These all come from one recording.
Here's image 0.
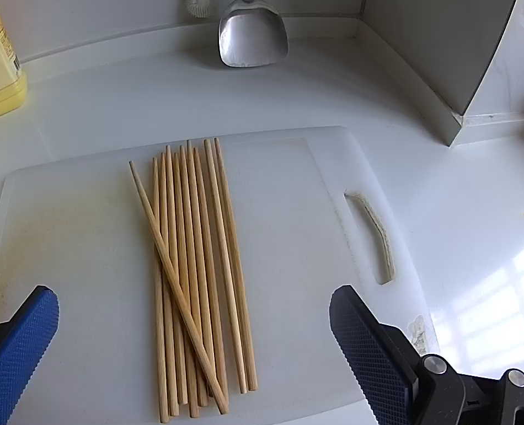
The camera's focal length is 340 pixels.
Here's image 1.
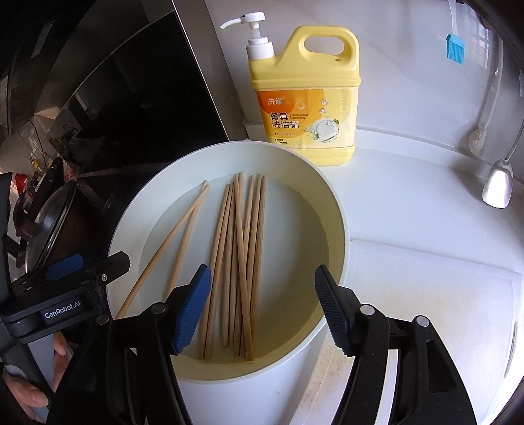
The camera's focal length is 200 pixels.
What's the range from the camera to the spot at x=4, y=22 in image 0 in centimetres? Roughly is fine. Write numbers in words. thirty-two centimetres
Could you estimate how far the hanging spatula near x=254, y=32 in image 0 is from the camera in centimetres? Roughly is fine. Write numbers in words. forty centimetres
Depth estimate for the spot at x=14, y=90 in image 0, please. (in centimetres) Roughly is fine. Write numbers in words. thirty-four centimetres
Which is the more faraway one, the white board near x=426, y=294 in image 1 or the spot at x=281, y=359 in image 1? the white board near x=426, y=294 in image 1
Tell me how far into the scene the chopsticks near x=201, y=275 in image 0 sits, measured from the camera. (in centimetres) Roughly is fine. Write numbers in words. twenty-six centimetres
